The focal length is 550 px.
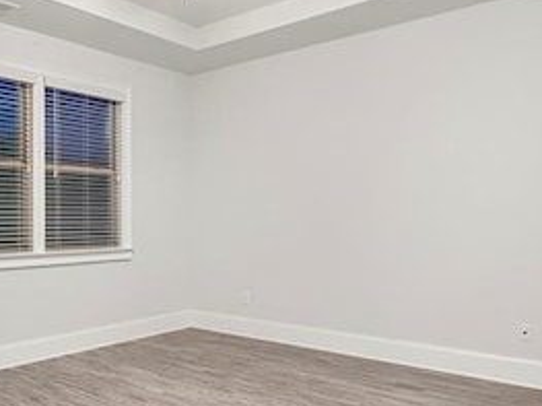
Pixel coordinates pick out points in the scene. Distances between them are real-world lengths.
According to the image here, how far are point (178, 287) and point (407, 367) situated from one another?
242 cm

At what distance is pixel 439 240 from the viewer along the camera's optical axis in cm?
455

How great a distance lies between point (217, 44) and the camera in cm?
506

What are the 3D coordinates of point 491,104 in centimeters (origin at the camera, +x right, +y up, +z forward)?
(151, 69, 439)

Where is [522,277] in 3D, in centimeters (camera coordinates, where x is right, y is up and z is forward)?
(168, -54, 423)

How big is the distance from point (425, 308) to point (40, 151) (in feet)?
11.1

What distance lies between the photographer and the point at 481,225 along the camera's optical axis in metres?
4.39

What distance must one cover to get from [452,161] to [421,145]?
27 cm

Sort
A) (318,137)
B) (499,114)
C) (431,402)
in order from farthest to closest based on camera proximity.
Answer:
(318,137) → (499,114) → (431,402)

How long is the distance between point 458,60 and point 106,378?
11.6 ft

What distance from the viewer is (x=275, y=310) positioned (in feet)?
17.5

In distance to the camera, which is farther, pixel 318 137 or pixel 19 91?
pixel 318 137

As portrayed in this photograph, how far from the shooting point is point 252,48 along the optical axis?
5214 millimetres

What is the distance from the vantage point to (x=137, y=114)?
212 inches

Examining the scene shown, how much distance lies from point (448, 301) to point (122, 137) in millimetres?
3191

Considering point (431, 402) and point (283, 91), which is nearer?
point (431, 402)

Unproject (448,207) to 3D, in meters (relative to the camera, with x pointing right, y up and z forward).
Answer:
(1.28, -0.05, 4.53)

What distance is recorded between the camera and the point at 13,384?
3.54m

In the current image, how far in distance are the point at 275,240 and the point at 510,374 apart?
2.17 m

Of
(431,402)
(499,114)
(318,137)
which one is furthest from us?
(318,137)

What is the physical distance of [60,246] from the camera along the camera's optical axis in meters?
4.60

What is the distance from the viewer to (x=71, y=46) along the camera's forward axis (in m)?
4.68

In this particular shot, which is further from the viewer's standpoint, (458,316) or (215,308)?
(215,308)
